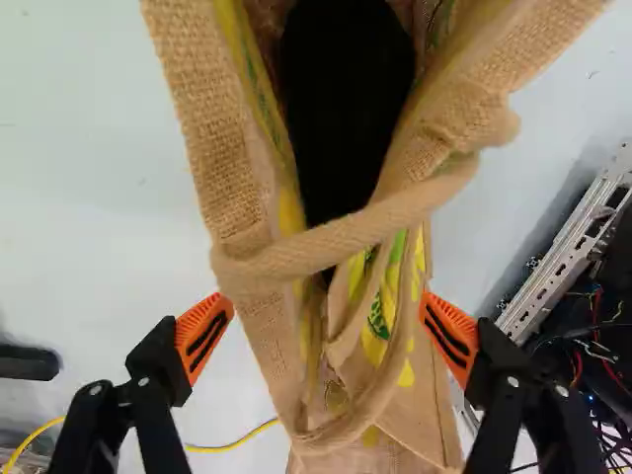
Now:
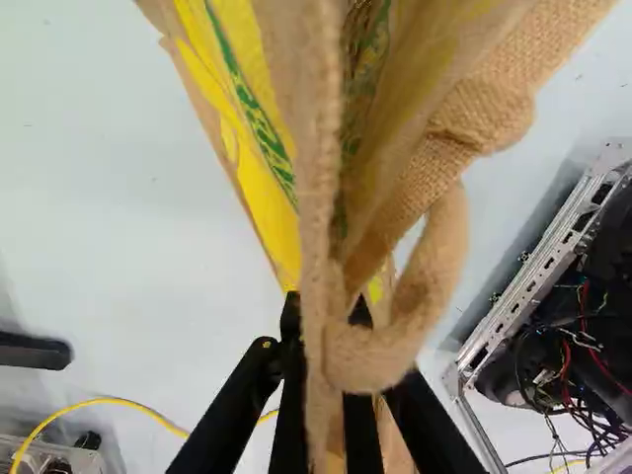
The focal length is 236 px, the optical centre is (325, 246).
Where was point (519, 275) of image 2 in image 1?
[529, 282]
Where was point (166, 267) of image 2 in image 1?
[157, 274]
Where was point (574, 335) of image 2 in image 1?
[586, 345]
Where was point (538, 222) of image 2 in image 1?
[548, 227]
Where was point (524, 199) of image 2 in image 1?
[534, 203]
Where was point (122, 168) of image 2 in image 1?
[109, 169]
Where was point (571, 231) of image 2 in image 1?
[584, 236]
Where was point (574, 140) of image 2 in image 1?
[586, 141]
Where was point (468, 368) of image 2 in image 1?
hidden
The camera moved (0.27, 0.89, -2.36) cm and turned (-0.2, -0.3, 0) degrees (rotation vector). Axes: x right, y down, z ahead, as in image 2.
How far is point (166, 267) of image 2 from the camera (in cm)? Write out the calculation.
In image 1: (157, 274)
Lens distortion: small
With the camera's turn undone = (157, 274) rotated by (0.2, 0.3, 0) degrees = (159, 273)
Shift in x = 159 - 166 = -7 px, too small to triangulate
Depth: about 46.4 cm
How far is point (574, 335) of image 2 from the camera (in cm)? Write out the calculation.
In image 1: (586, 345)
Lens distortion: too large to triangulate
Depth: about 39.7 cm
